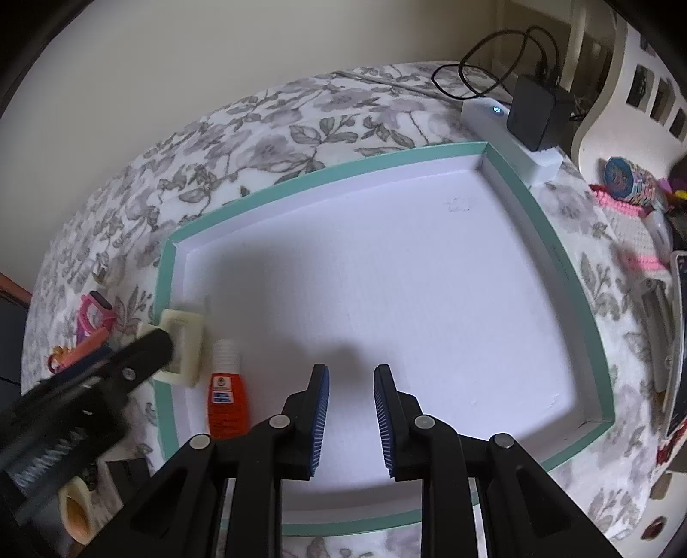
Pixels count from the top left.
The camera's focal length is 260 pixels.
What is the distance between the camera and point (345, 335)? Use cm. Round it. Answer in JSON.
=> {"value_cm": 16}
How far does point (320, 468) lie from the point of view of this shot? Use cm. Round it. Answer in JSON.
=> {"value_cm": 14}
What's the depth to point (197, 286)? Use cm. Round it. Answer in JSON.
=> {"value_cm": 20}
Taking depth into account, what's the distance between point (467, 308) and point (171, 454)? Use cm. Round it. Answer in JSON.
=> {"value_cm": 22}
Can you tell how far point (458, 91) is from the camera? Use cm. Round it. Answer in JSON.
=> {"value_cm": 25}
